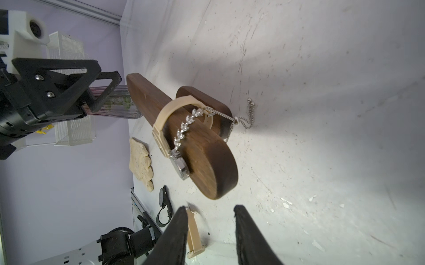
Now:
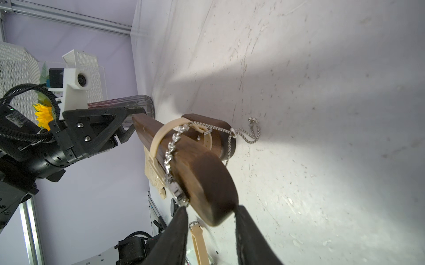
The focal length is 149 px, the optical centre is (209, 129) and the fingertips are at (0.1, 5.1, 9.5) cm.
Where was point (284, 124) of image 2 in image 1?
[278, 100]
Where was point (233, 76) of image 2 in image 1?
[232, 60]
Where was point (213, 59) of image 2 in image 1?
[212, 46]
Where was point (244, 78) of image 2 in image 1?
[243, 61]
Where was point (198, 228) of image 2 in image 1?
[190, 213]
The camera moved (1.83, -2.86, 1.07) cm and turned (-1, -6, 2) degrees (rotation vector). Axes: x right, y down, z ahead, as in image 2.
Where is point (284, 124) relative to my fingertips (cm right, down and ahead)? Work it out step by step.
Same point in image 1: (278, 100)
Lens distortion: small
Corrected for the turn = (278, 100) rotated by (1, 6, -2) degrees = (297, 93)
Disparity in y = 93 − 124 = -31 px
Pixels from centre = 93 − 129 = -36 px
Depth = (focal length × move down − pixels from centre × move ahead) ÷ disparity = (149 × (-2.86) − (-36) × 1.07) ÷ (-31) = (-426.14 − (-38.52)) ÷ (-31) = -387.62 ÷ (-31) = 12.5 cm
Right of the camera = (x − centre x) × depth ÷ focal length = (284 − 209) × 12.5 ÷ 149 = 6.3 cm
Down from the camera = (y − centre y) × depth ÷ focal length = (124 − 129) × 12.5 ÷ 149 = -0.4 cm
Offset = (right, down, depth) − fingertips = (6.3, -0.4, 12.5) − (0.1, 5.1, 9.5) = (6.2, -5.5, 3.0) cm
If I closed now, would that point be between the fingertips? no
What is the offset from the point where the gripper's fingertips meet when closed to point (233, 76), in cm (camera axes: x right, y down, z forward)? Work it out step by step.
Same point in image 1: (232, 60)
Lens distortion: small, but non-square pixels can throw off triangulation
Depth by eye ≈ 17.3 cm
Right of the camera ≈ 2.8 cm
Down from the camera ≈ -5.8 cm
Offset = (right, down, depth) − fingertips = (2.8, -5.8, 17.3) − (0.1, 5.1, 9.5) = (2.7, -10.9, 7.8) cm
If I closed now, would that point be between the fingertips? no
